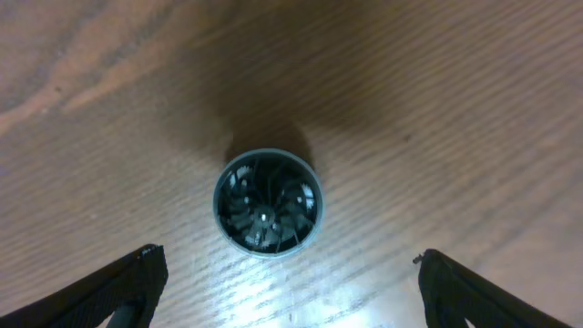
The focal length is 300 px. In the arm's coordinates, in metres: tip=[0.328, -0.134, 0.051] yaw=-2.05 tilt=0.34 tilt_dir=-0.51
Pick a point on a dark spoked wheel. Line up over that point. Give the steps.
Dark spoked wheel: at (268, 201)
Where the gripper would land: (288, 232)
Gap right in the image: about -0.008 m
Gap up in the image: about 0.014 m
Image right, in the arm's axes = (cos(yaw), sin(yaw)) = (cos(-2.05), sin(-2.05)) = (-0.461, -0.887)
Image up, in the arm's axes = (-sin(yaw), cos(yaw)) = (0.887, -0.461)
Move = gap right * image right + gap up * image up = -0.008 * (-0.461, -0.887) + 0.014 * (0.887, -0.461) = (0.016, 0.001) m
New position = tip + move = (0.328, -0.134) + (0.016, 0.001) = (0.344, -0.133) m
Distance to move = sqrt(0.016^2 + 0.001^2) = 0.016 m
Lined up before moving (within 0.02 m)? 0.016 < 0.02, so yes
